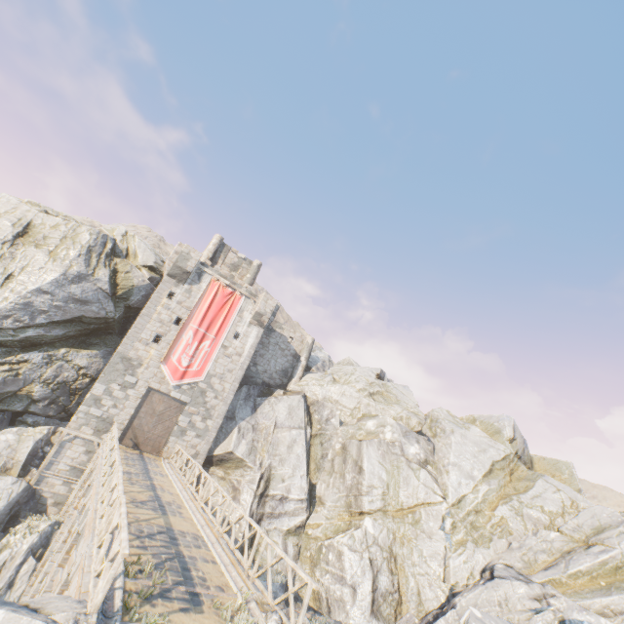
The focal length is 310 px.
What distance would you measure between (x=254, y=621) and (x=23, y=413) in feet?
70.3

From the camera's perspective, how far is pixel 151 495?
13117 mm

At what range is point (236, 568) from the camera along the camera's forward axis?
9.52 m

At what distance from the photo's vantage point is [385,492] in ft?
73.0

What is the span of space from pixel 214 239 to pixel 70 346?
617 inches

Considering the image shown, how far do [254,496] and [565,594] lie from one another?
17.9 m

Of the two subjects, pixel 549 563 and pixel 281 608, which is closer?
pixel 281 608

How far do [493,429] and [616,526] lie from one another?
9.75 meters

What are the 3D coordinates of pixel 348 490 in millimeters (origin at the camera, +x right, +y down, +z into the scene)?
(2721, 13315, 23219)

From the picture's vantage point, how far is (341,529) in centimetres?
2138

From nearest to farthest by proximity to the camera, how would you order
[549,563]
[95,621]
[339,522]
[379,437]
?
[95,621] < [549,563] < [339,522] < [379,437]

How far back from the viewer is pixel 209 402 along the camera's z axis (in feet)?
79.2

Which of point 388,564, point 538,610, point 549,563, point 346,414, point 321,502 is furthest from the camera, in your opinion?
point 346,414

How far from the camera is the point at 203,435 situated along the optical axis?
77.2 feet

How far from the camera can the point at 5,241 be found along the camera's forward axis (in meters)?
20.7

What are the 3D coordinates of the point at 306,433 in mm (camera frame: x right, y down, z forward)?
(-462, 10450, 26859)

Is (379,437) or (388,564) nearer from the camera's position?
(388,564)

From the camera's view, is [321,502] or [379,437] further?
[379,437]

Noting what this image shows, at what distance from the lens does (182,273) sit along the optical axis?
24.4 meters

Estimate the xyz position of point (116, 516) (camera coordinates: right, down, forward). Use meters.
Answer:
(-4.52, 4.73, 7.22)

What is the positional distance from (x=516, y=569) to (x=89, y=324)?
1193 inches

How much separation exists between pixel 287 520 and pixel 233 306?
16.6 m

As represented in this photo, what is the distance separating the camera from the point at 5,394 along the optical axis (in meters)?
18.7
